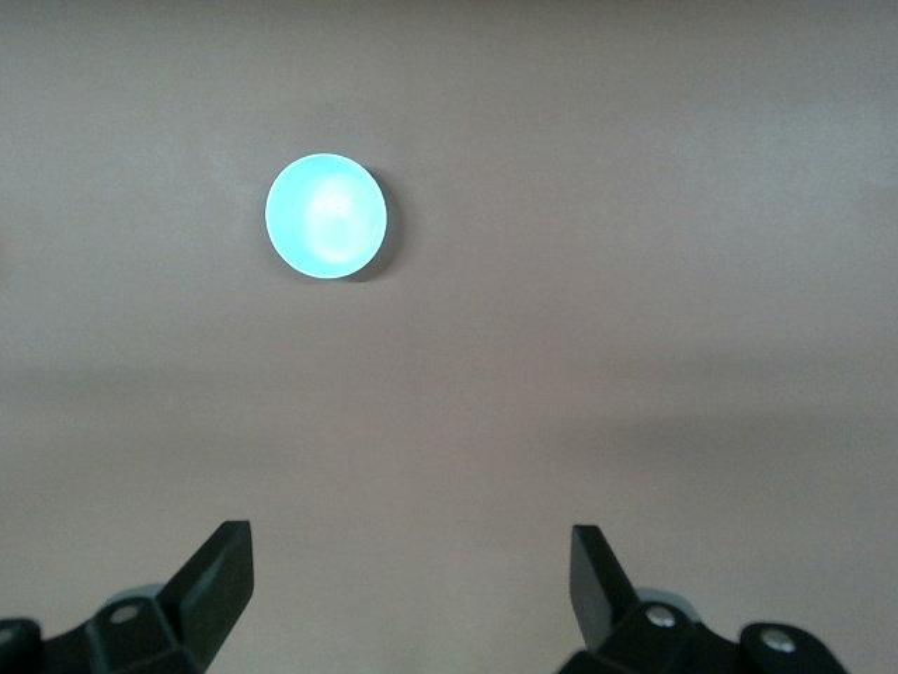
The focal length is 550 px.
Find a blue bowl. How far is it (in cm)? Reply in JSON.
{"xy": [327, 215], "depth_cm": 56.4}
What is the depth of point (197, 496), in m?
0.637
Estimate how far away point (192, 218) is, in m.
0.581
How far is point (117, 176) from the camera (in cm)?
57.7
